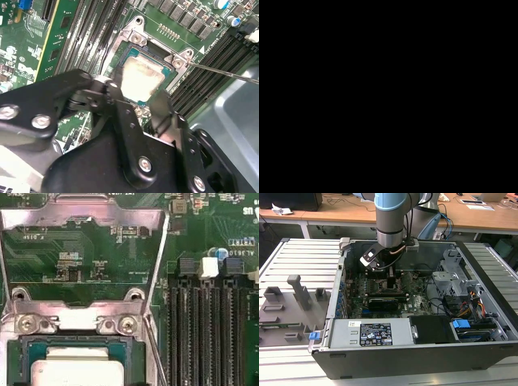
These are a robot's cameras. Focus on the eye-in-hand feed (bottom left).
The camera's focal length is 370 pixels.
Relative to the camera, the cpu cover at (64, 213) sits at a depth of seventeen centimetres.
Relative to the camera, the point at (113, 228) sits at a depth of eighteen centimetres.
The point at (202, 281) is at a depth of eighteen centimetres.
